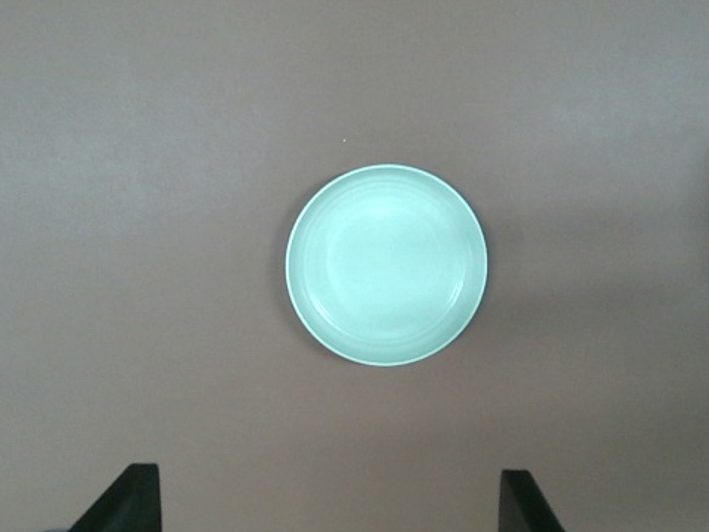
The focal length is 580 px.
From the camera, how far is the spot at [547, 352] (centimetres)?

Close to 54.8 cm.

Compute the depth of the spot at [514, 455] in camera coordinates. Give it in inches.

About 22.4 in from the camera.

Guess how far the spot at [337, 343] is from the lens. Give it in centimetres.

Its depth is about 54.2 cm.

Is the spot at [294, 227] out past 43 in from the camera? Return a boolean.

False

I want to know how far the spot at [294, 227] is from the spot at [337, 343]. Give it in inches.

Best guess: 4.5 in.

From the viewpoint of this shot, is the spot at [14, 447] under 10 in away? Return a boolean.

False

